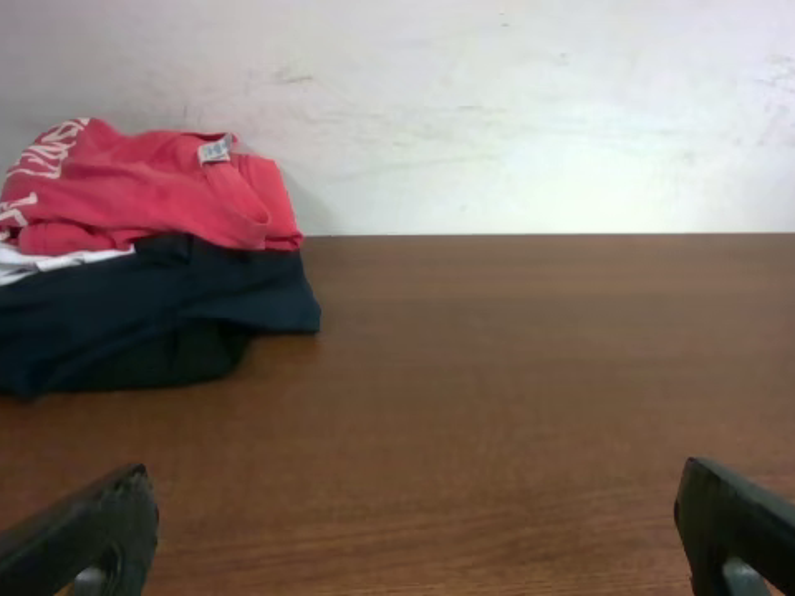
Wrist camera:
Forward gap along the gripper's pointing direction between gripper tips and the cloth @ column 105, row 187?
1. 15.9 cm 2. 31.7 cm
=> 2. 31.7 cm
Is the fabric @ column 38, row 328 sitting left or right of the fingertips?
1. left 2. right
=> 1. left
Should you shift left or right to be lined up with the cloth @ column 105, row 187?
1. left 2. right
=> 1. left
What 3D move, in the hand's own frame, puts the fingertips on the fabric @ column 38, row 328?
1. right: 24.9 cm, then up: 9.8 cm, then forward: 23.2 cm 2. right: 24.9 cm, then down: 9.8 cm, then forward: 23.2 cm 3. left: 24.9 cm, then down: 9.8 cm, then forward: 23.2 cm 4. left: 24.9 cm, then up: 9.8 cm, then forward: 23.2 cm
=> 3. left: 24.9 cm, then down: 9.8 cm, then forward: 23.2 cm
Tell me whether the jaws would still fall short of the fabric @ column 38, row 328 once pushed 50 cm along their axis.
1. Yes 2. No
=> 2. No
